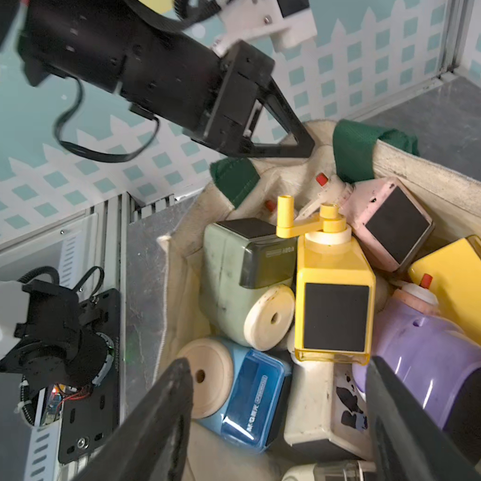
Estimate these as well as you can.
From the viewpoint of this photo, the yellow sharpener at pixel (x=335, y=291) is 19 centimetres away.
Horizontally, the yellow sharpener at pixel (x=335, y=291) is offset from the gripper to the right.
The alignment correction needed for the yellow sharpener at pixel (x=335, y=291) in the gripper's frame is 3 centimetres to the right and 4 centimetres down.
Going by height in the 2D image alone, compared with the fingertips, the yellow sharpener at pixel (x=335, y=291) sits higher.
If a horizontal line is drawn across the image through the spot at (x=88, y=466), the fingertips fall above it.
